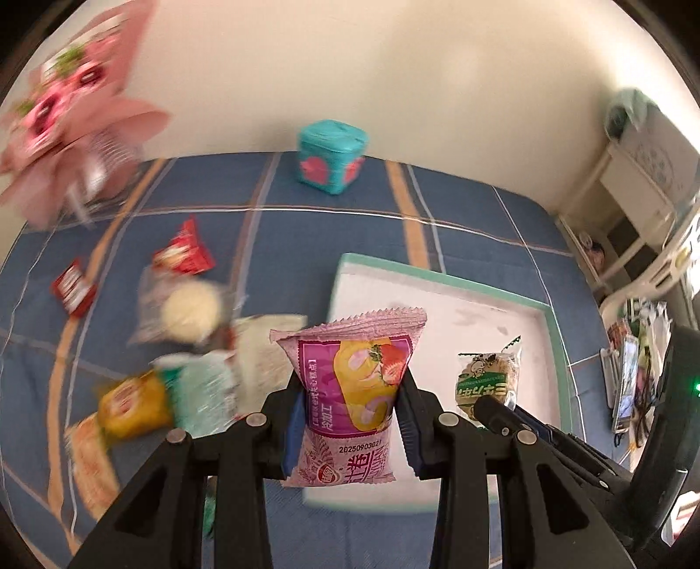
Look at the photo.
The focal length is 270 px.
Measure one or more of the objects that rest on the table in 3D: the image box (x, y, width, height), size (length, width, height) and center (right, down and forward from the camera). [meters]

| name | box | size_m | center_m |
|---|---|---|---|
| round wrapped pastry | [161, 279, 62, 65] | [0.054, 0.052, 0.044] | [-0.139, 0.029, 0.213] |

